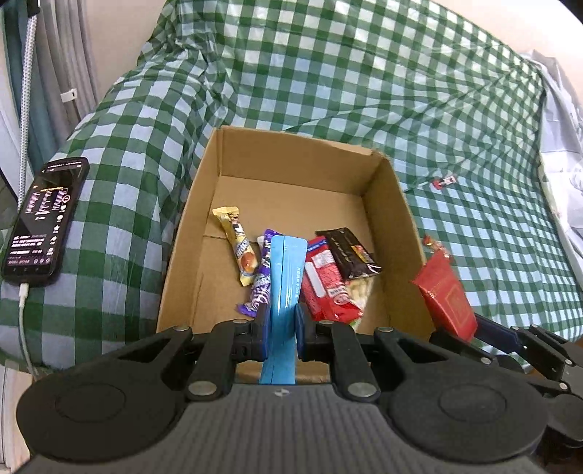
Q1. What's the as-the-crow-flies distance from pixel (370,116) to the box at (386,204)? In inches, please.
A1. roughly 9.8 inches

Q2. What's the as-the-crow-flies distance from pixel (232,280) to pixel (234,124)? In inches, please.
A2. roughly 15.0 inches

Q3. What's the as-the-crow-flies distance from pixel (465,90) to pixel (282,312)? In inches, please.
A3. roughly 28.4 inches

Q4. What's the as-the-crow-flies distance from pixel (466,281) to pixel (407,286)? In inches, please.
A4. roughly 9.1 inches

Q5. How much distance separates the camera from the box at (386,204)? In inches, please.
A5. roughly 15.2 inches

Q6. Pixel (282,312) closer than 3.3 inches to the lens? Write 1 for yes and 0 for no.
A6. 0

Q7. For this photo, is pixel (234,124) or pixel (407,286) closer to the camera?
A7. pixel (407,286)

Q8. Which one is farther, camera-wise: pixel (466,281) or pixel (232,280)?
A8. pixel (466,281)

